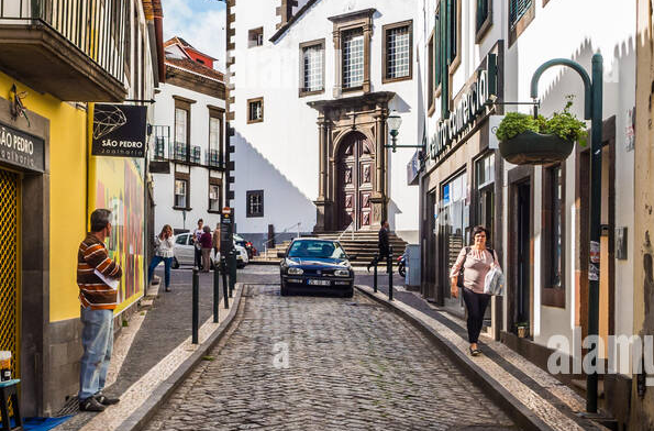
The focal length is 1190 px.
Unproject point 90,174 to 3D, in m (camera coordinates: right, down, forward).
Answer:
(-2.54, -0.44, 12.71)

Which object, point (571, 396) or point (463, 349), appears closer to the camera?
point (571, 396)

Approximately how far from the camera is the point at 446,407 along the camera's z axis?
1125cm

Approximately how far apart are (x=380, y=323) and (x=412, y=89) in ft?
75.7

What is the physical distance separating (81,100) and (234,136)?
37071mm

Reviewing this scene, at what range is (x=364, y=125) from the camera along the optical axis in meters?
43.8

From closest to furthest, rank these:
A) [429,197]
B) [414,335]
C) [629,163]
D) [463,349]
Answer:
[629,163]
[463,349]
[414,335]
[429,197]

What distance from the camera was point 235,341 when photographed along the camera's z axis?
17.2 meters

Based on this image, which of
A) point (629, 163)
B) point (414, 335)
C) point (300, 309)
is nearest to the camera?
point (629, 163)

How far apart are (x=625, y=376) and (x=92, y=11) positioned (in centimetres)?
542

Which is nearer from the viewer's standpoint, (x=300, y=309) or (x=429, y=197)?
(x=300, y=309)

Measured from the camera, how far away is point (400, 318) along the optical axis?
71.1 feet

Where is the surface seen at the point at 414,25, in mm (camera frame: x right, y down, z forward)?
(3120, -6727, 41998)

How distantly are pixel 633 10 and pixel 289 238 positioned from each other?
36927mm

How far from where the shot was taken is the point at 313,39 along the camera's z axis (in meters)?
45.8

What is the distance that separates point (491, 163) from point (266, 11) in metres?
31.1

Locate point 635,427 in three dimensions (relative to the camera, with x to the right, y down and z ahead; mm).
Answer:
(2301, 1569, 9135)

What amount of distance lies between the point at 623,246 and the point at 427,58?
20.3 m

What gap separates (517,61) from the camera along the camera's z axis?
15.6 m

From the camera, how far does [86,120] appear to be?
1240 cm

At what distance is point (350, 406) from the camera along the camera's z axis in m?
11.0

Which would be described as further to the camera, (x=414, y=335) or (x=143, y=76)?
(x=143, y=76)

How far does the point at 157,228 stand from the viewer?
5031 cm
